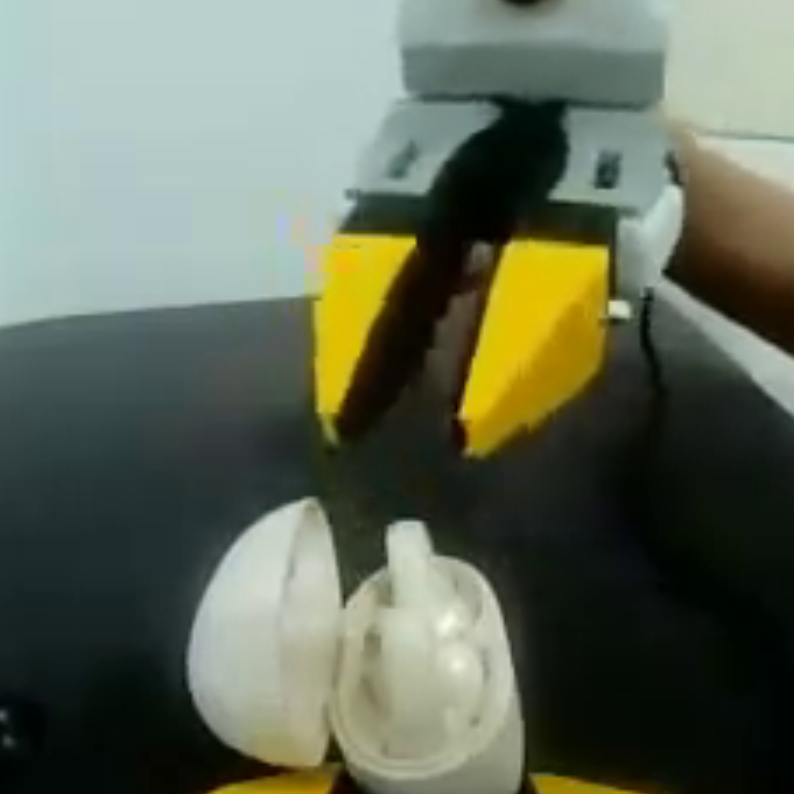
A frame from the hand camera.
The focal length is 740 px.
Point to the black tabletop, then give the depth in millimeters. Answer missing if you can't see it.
(68, 484), 272 mm
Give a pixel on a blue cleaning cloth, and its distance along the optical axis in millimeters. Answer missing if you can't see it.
missing
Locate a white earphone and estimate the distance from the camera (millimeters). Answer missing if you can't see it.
(417, 585), 100 mm
